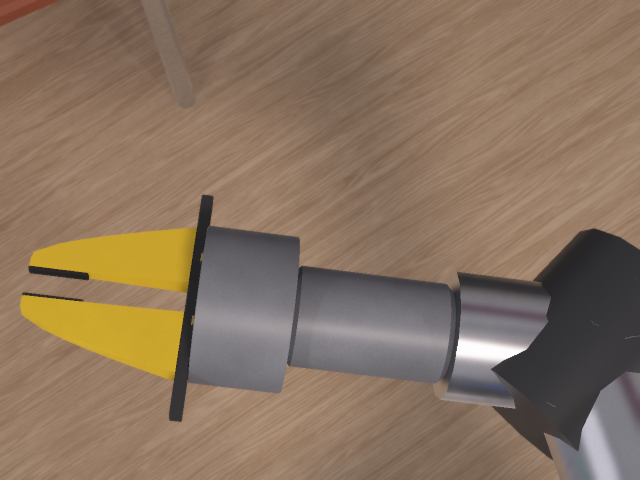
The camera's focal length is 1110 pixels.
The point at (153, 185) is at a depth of 1.6 meters.
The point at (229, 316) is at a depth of 0.5 meters.
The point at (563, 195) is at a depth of 1.5 meters.
